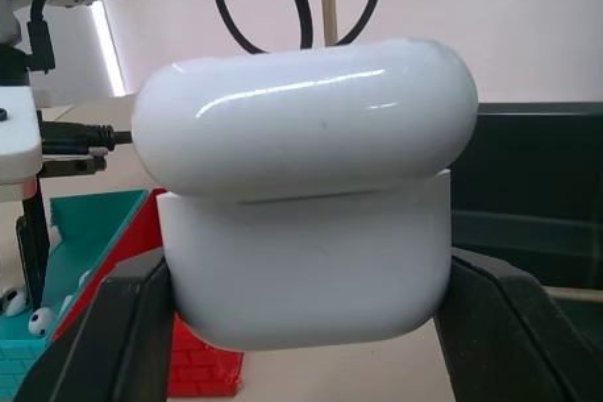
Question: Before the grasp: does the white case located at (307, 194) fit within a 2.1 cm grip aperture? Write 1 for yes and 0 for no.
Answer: 0

